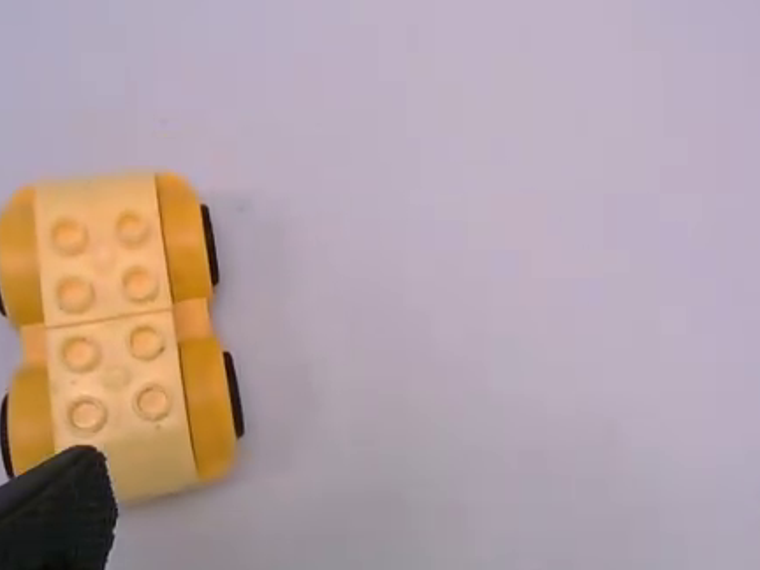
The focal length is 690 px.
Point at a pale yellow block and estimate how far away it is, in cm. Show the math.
Pixel: (111, 370)
Endpoints: (105, 322), (131, 498)
Apparent size = sqrt((131 - 105)^2 + (498 - 322)^2) = 178 px
Actual size: about 4.8 cm
Depth = focal length * actual size / apparent size = 690 * 4.8 / 178 = 18.6 cm
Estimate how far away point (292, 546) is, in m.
0.21
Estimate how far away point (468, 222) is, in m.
0.27
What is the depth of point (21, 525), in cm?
7.6
